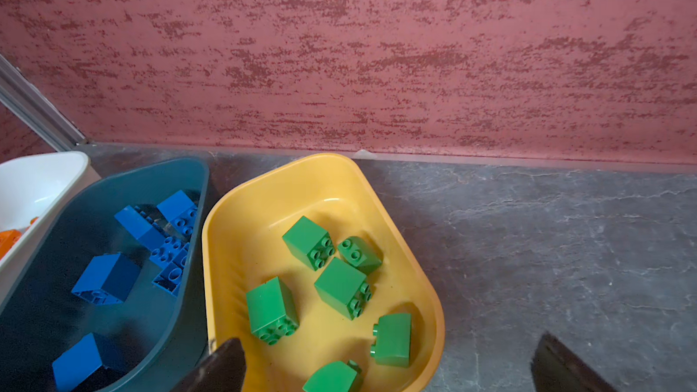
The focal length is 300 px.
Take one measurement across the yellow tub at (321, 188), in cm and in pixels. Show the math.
Actual span ≈ 17.2 cm
Opposite edges: (208, 324), (432, 287)
Span in pixels = √((432 − 208)² + (324 − 287)²) = 227 px
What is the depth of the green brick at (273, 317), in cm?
25.6
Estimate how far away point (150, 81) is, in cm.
43.8
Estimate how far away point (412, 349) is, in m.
0.25
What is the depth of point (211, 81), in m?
0.42
